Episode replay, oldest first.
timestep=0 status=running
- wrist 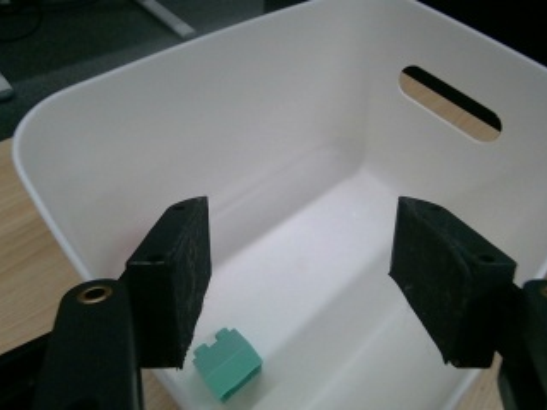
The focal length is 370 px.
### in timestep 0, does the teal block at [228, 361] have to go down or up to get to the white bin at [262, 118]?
up

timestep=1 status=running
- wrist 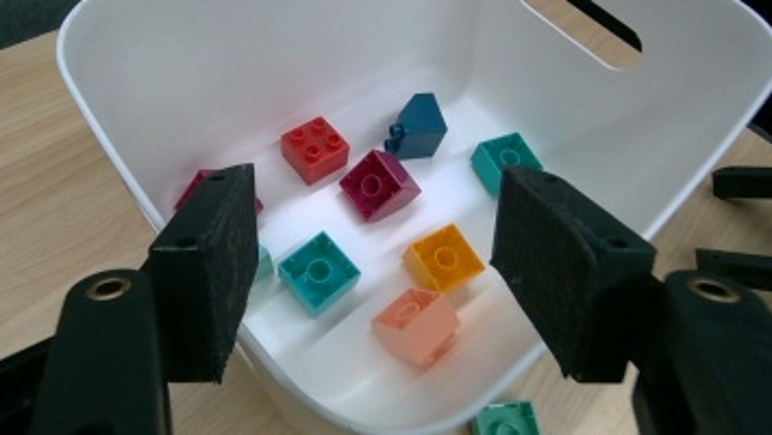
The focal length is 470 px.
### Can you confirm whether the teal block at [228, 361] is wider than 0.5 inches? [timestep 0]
Yes

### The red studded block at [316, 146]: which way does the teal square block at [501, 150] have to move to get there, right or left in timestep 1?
left

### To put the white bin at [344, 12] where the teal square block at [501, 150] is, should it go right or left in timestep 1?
right

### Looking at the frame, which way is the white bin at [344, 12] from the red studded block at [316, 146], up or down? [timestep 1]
up

